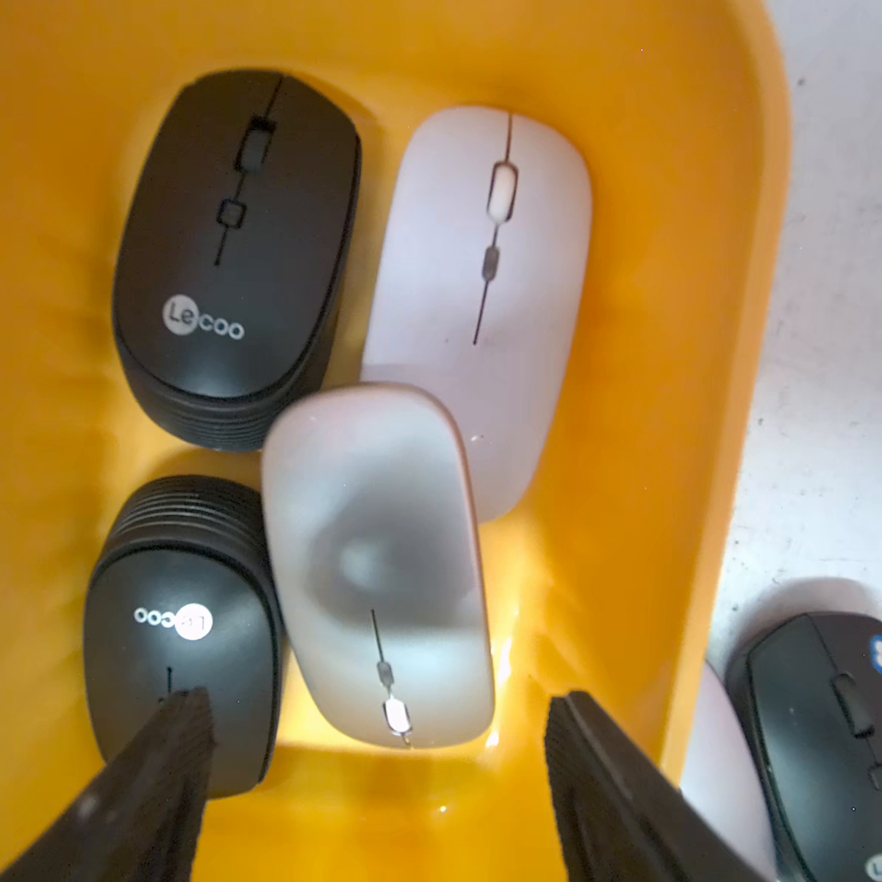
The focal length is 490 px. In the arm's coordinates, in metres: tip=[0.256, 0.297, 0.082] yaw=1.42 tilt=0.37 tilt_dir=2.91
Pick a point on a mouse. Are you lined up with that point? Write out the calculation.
Mouse: at (378, 572)
Going straight down, the gripper lands at: (390, 626)
Gap right in the image ~ -0.003 m
Gap up in the image ~ 0.015 m
Image right, in the arm's axes = (cos(yaw), sin(yaw)) = (cos(1.42), sin(1.42)) = (0.150, 0.989)
Image up, in the arm's axes = (-sin(yaw), cos(yaw)) = (-0.989, 0.150)
Move = gap right * image right + gap up * image up = -0.003 * (0.150, 0.989) + 0.015 * (-0.989, 0.150) = (-0.015, -0.001) m
Target = tip + move = (0.256, 0.297) + (-0.015, -0.001) = (0.241, 0.296) m
Distance to move = sqrt((-0.015)**2 + (-0.001)**2) = 0.015 m
Lined up (within 0.02 m)? 0.015 < 0.02, so yes
